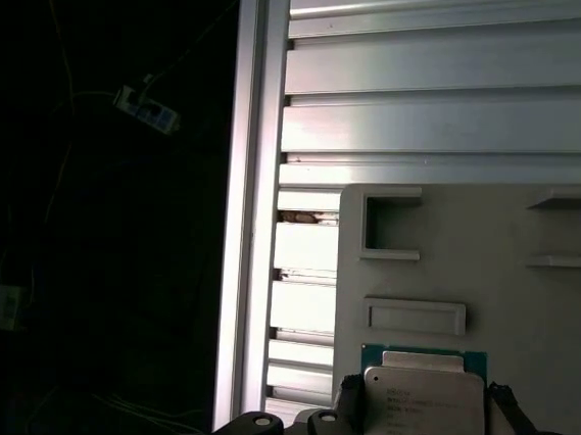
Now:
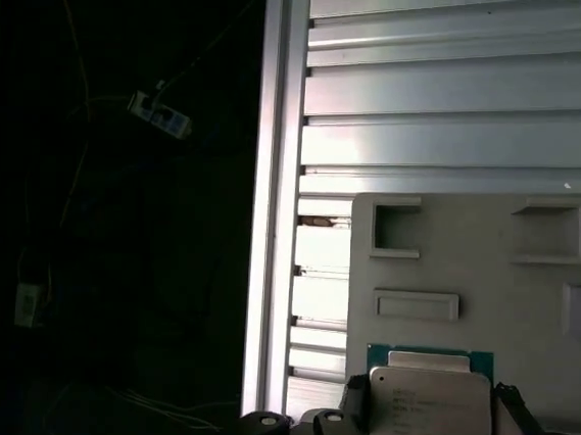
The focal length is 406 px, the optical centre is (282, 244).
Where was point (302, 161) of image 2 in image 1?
[283, 148]
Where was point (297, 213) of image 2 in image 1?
[277, 208]
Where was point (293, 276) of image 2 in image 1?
[272, 280]
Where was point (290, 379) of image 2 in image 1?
[268, 400]
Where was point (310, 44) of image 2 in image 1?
[293, 12]
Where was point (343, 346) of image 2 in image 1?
[329, 363]
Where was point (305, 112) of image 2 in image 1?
[287, 91]
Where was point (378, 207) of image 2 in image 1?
[370, 200]
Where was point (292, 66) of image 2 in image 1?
[272, 38]
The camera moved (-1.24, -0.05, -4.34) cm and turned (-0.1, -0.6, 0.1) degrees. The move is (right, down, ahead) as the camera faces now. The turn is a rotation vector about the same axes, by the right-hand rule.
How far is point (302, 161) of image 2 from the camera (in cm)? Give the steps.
Match in image 1: (283, 148)
Lens distortion: small
Without the rotation = (283, 148) rotated by (0.1, 0.6, -0.1) degrees = (287, 147)
Shift in x = 287 − 302 = -15 px
Pixels from centre = 287 − 282 = 5 px
Depth = (focal length × move right − pixels from centre × move ahead) / shift = (406 × (-1.24) − 5 × (-4.34)) / (-15) = (-503.44 − (-21.7)) / (-15) = -481.74 / (-15) = 32.1 cm
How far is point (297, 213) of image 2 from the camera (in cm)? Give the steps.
Match in image 1: (277, 208)
Lens distortion: small
Without the rotation = (277, 208) rotated by (0.1, 0.6, -0.1) degrees = (281, 207)
Shift in x = 281 − 297 = -16 px
Pixels from centre = 281 − 282 = -1 px
Depth = (focal length × move right − pixels from centre × move ahead) / shift = (406 × (-1.24) − (-1) × (-4.34)) / (-16) = (-503.44 − 4.34) / (-16) = -507.78 / (-16) = 31.7 cm
